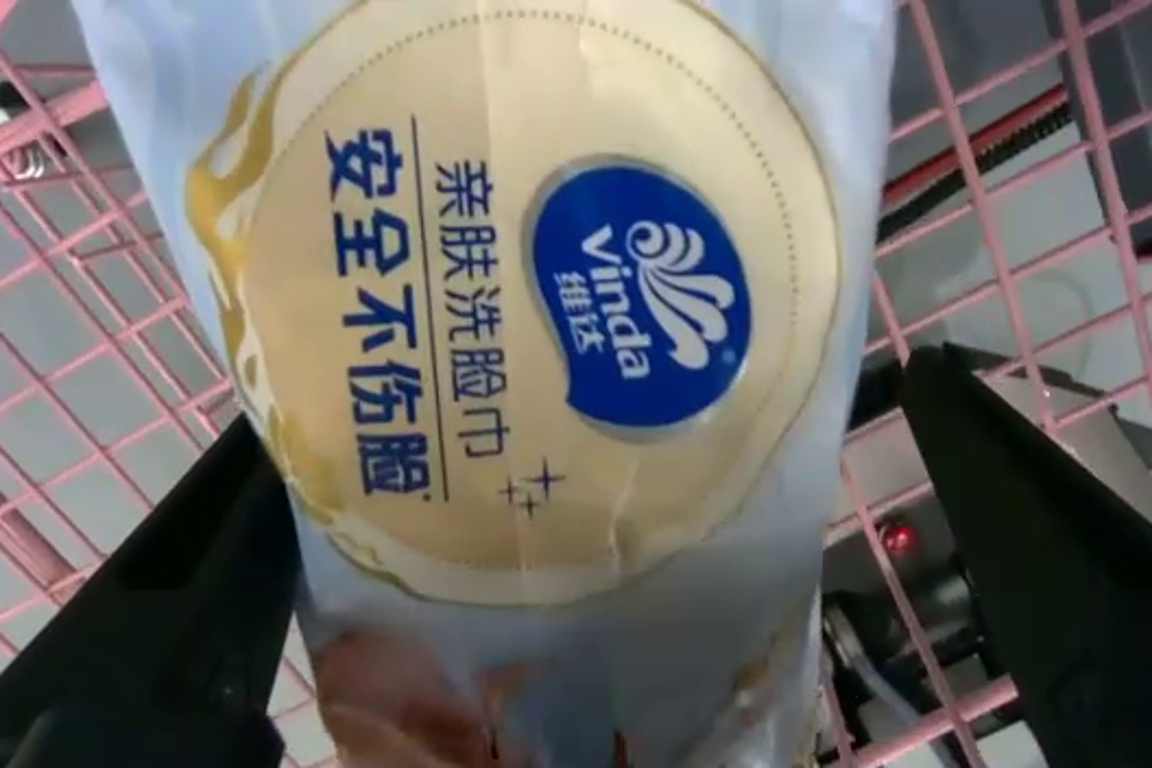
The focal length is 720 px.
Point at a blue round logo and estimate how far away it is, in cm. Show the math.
Pixel: (633, 254)
Endpoints: (606, 164), (680, 422)
Span in pixels = sqrt((680 - 606)^2 + (422 - 164)^2) = 268 px
Real span ≈ 2.7 cm
Distance = focal length * real span / span in pixels = 720 * 2.7 / 268 = 7.3 cm
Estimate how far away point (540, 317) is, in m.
0.072
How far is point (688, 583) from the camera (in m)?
0.082
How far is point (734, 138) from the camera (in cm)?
6.8
